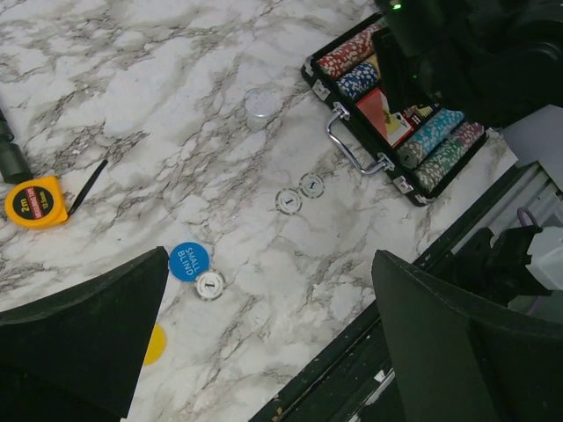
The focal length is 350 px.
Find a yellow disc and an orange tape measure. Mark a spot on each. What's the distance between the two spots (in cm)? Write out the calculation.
Yellow disc: pixel (157, 345), depth ≈ 40.6 cm
Orange tape measure: pixel (36, 201), depth ≈ 38.8 cm
Gap across the image ≈ 21.4 cm
Depth gap = 40.6 - 38.8 = 1.8 cm
Straight-line distance = √(gap across the image² + depth gap²) = √(21.4² + 1.8²) = 21.5 cm
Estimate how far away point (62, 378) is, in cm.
8.0
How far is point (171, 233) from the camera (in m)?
0.443
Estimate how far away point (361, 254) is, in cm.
51.5
